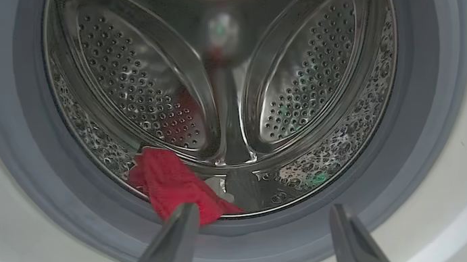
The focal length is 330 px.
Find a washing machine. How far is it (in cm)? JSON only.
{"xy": [91, 50], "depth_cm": 48.1}
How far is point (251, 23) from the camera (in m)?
0.508
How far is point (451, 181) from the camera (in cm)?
27.1
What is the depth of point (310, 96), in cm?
55.7
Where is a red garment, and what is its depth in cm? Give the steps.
Position in the image: (163, 179)
Edge pixels: (160, 216), (196, 175)
Span in the image = sqrt((196 - 160)^2 + (216 - 175)^2) = 55 px
Actual span ≈ 5.8 cm
Depth = focal length * actual span / span in the image = 330 * 5.8 / 55 = 34.8 cm
